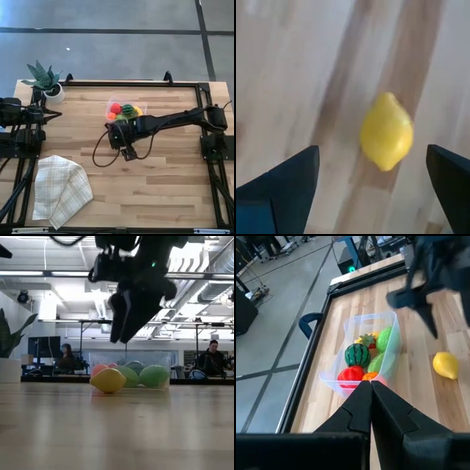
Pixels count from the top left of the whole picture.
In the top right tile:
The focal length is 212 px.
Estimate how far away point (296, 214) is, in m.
0.077
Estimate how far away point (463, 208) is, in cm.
7.6
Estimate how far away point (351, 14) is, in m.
0.199
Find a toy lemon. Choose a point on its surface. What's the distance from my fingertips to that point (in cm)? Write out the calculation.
Where the fingertips would meet: at (374, 153), depth ≈ 10.9 cm
Toy lemon: at (386, 132), depth ≈ 16.7 cm
Forward = object depth − fingertip depth = 16.7 − 10.9 = 5.8 cm
Right of the fingertips ≈ 1.5 cm
Down from the fingertips ≈ -0.7 cm
Distance = √(forward² + right² + down²) = √(5.8² + 1.5² + (-0.7)²) = 6.0 cm
